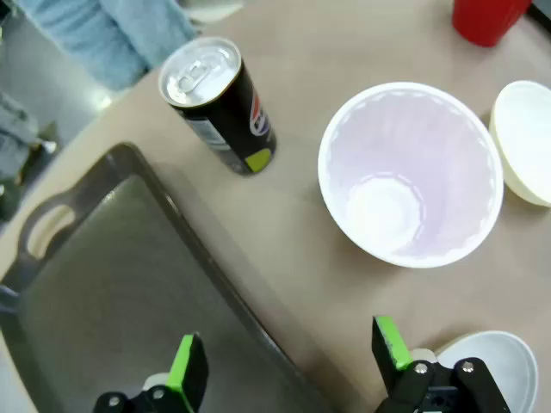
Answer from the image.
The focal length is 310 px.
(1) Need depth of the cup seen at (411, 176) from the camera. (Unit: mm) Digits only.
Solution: 231
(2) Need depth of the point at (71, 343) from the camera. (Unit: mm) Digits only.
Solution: 253
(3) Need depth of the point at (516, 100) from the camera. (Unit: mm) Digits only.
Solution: 188
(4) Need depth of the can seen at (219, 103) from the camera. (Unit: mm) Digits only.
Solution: 162
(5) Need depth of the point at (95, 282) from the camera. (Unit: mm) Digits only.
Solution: 262
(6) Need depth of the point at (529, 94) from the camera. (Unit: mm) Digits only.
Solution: 187
